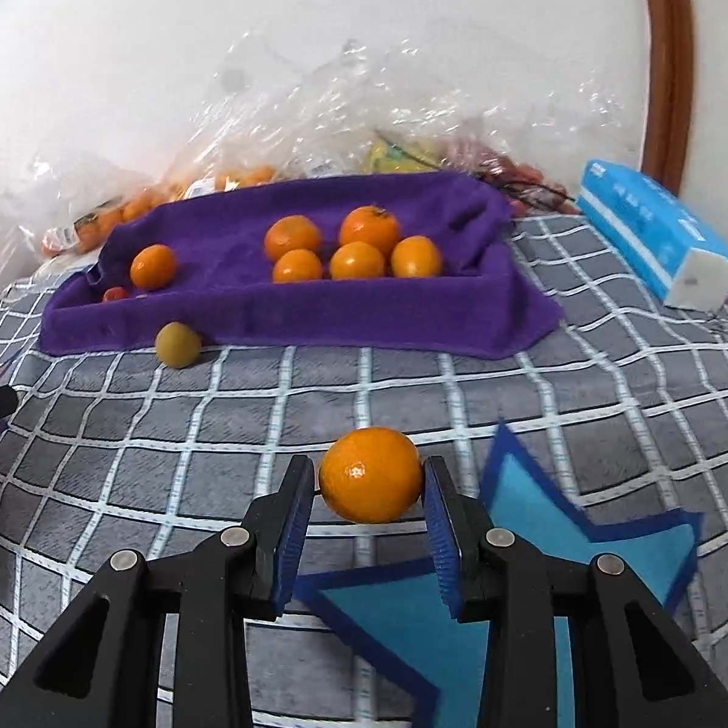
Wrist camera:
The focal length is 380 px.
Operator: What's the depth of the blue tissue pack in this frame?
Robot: Maybe 0.203 meters.
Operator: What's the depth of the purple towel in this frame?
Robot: Maybe 0.203 meters.
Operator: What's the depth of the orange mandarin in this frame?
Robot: Maybe 0.105 meters.
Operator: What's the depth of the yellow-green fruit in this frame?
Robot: Maybe 0.196 meters.
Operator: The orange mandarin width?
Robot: My estimate is 0.032 meters.
